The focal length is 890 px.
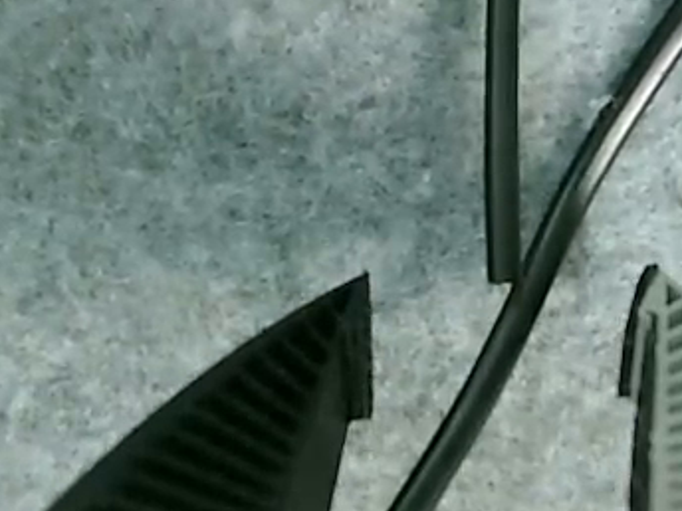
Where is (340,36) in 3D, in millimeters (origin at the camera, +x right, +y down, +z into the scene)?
(0, -31, 125)

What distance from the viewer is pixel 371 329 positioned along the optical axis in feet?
0.416

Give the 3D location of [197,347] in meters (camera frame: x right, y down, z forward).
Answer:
(-0.022, 0.014, 0.145)

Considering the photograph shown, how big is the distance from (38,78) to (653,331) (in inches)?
3.64

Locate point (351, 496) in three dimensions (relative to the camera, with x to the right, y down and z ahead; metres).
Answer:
(0.002, 0.039, 0.151)

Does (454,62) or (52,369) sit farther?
(52,369)

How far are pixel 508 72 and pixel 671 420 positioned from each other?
0.048 metres

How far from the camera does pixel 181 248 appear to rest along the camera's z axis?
139 mm

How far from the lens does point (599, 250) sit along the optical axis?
131 millimetres

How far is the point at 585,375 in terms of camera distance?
138 mm

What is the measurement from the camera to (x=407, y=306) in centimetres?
13.8

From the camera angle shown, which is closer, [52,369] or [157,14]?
[157,14]

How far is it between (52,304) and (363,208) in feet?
0.169

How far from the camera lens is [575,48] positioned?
12.1 centimetres

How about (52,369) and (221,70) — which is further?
(52,369)

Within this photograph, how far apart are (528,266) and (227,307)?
47 millimetres

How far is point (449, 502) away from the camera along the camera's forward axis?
5.88 inches

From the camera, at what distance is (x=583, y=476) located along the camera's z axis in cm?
14.5

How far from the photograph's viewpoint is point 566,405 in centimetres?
14.1

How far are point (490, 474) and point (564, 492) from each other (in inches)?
0.48
